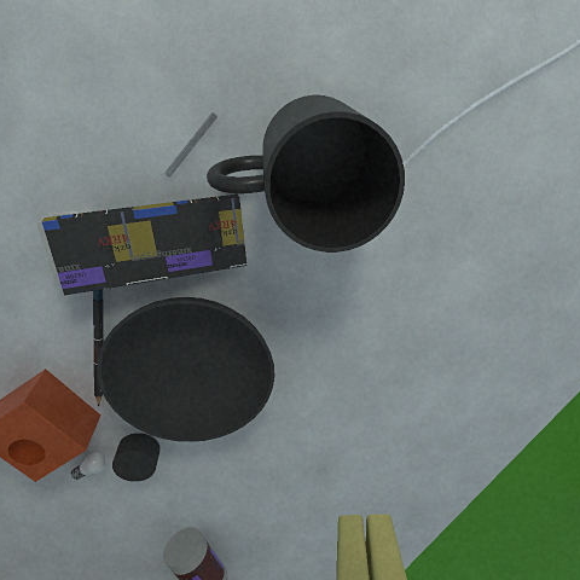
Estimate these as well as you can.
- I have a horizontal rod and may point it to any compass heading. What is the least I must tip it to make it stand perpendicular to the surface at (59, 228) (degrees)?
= 78
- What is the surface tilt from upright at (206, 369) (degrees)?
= 89
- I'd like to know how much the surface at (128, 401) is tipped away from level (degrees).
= 66
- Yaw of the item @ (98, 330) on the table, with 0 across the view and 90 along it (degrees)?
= 81
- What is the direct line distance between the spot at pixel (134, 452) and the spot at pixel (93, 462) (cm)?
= 4.6
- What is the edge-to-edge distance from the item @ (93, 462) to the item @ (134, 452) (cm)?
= 1.2
